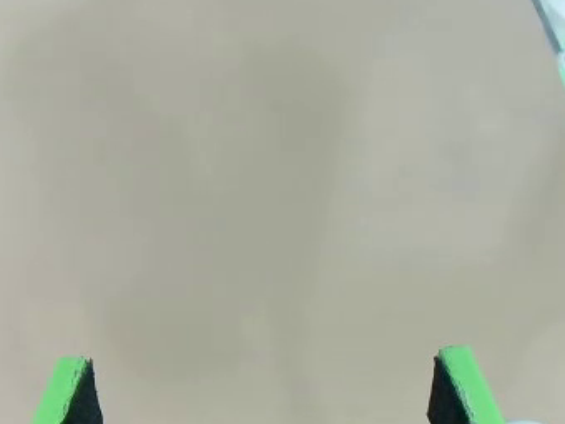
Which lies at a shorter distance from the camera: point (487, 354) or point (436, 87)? point (487, 354)
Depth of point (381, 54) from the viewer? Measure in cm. 52.8 cm
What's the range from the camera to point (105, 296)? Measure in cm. 38.9 cm
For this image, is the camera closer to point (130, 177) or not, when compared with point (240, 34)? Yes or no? yes
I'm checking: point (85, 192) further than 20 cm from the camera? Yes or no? yes
